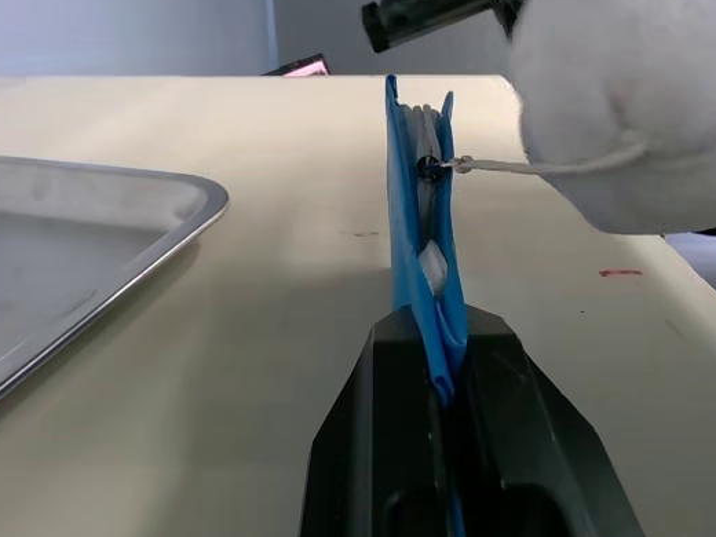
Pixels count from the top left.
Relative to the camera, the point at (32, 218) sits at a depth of 32 centimeters.
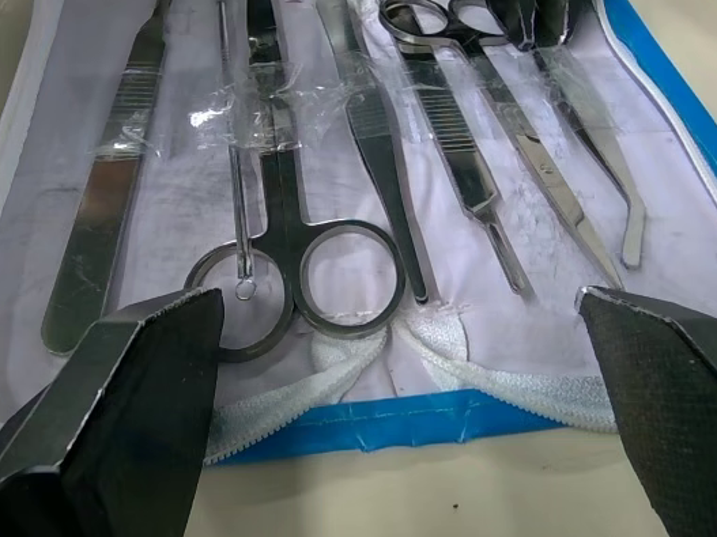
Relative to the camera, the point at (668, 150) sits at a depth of 13 centimeters.
